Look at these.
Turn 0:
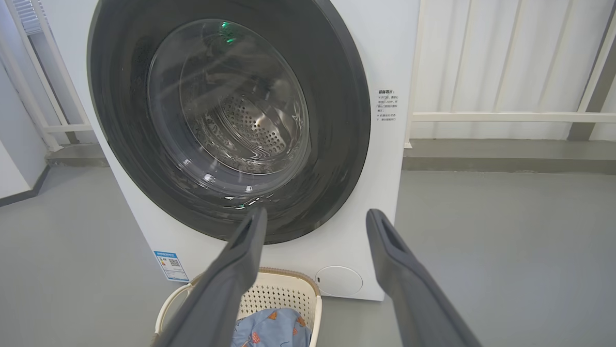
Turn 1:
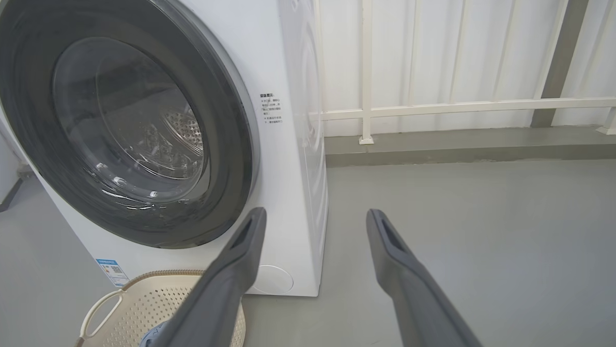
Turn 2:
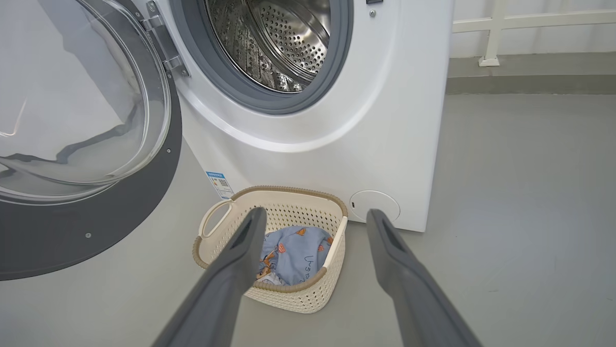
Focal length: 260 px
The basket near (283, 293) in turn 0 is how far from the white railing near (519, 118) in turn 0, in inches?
45.4
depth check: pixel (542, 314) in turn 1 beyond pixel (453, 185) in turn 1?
no
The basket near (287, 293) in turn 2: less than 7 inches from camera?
no
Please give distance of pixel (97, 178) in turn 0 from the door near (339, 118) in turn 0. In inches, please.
56.1
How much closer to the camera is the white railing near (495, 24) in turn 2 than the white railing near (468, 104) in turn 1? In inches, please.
8.6
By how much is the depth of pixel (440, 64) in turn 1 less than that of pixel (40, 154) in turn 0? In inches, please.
8.2
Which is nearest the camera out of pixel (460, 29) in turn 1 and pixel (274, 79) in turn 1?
pixel (274, 79) in turn 1
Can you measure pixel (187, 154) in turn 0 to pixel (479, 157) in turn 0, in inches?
44.1
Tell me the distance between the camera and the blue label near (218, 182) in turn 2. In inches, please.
28.0
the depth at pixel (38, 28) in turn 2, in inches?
13.1
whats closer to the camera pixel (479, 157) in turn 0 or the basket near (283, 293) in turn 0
basket near (283, 293) in turn 0
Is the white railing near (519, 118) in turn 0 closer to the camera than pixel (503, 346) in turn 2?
no
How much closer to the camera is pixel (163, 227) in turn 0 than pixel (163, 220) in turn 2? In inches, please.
7.6
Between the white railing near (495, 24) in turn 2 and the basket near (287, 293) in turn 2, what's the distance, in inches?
40.7
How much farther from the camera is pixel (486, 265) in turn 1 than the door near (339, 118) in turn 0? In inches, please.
10.6
